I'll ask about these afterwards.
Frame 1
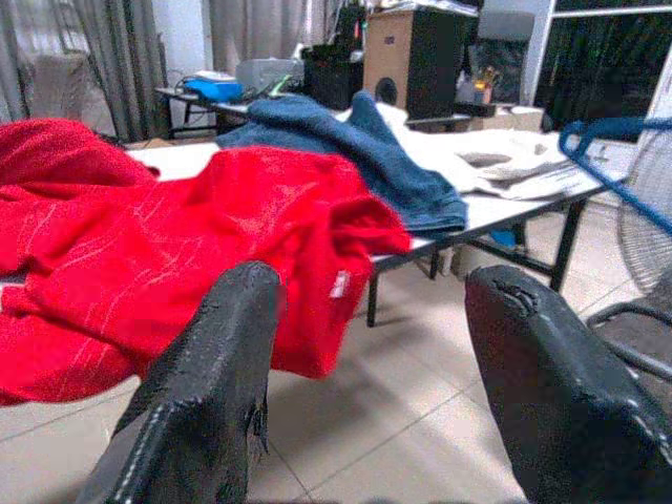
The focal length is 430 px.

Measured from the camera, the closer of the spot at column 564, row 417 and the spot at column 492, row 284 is the spot at column 564, row 417.
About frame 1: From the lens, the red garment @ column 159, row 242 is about 38.3 centimeters away.
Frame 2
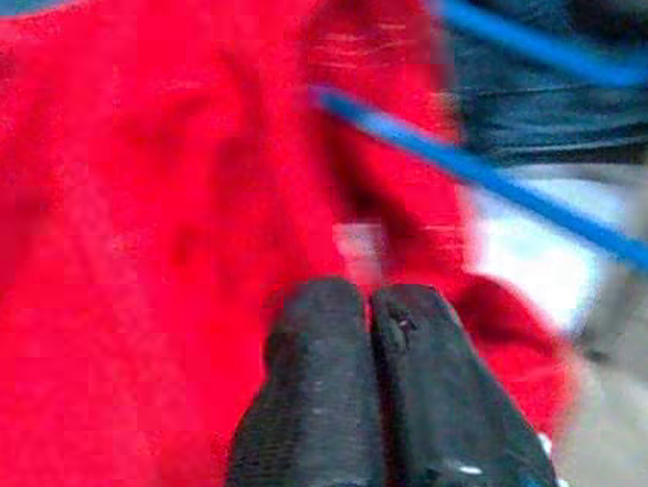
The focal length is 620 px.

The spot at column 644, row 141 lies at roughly 25.8 centimeters from the camera.
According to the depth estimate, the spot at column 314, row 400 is 6.2 centimeters from the camera.
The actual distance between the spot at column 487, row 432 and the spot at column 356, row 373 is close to 1.5 centimeters.
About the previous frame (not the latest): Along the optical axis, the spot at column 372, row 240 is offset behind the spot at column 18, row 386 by 18.2 centimeters.
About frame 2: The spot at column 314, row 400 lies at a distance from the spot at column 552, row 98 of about 23.0 centimeters.
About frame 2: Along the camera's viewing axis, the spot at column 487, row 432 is 6.1 centimeters out.
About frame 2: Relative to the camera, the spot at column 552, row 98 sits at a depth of 25.7 centimeters.
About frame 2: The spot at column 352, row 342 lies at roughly 7.2 centimeters from the camera.
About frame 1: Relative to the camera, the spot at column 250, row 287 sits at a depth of 8.5 centimeters.
